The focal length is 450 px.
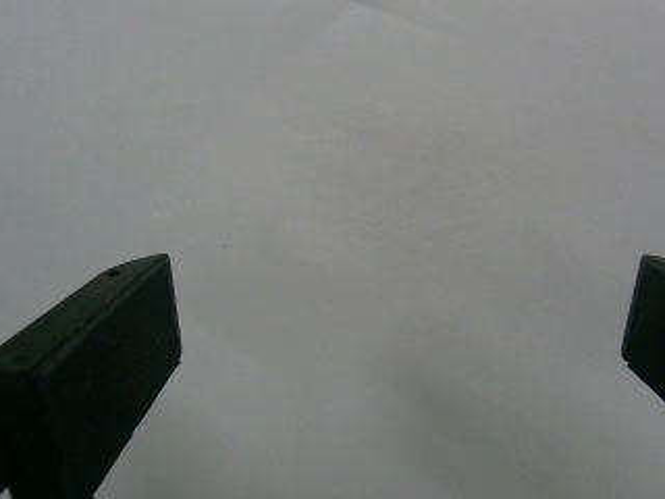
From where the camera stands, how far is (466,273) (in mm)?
167

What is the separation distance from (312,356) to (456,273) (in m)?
0.061

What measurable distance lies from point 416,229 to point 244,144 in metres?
0.088

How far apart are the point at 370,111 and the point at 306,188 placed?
5.0 centimetres

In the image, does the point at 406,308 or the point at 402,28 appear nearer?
the point at 406,308

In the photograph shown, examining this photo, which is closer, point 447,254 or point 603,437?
point 603,437

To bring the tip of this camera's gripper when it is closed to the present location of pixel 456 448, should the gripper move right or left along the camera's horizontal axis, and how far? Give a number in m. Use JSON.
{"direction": "right", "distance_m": 0.024}

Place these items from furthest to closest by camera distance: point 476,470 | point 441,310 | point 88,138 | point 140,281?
point 88,138
point 441,310
point 476,470
point 140,281

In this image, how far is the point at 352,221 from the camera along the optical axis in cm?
18.3

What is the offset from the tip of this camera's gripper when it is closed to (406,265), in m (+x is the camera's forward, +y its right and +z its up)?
(0.060, 0.013, 0.000)

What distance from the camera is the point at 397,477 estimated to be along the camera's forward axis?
0.139 metres

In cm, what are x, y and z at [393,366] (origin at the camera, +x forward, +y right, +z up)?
(15.5, 2.1, -4.0)

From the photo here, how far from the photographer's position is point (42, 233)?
19.6cm

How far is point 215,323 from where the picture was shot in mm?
169

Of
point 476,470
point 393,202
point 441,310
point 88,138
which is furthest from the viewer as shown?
point 88,138

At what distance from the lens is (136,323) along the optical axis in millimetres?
79

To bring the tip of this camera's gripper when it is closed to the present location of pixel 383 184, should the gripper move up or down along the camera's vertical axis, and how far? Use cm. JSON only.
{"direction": "up", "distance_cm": 3.4}

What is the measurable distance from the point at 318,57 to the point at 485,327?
0.509 ft

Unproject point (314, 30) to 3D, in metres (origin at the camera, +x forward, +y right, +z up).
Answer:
(0.237, -0.009, 0.115)

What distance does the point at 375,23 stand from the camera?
0.770 ft

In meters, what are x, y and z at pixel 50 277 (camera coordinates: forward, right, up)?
(0.186, -0.112, -0.011)

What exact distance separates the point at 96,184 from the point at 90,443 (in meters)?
0.166

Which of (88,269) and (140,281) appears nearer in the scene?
(140,281)

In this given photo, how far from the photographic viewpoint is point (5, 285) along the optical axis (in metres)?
0.187

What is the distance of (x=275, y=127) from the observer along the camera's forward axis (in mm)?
209

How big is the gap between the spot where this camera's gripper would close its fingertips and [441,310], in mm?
58

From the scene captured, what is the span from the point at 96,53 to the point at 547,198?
0.782 feet
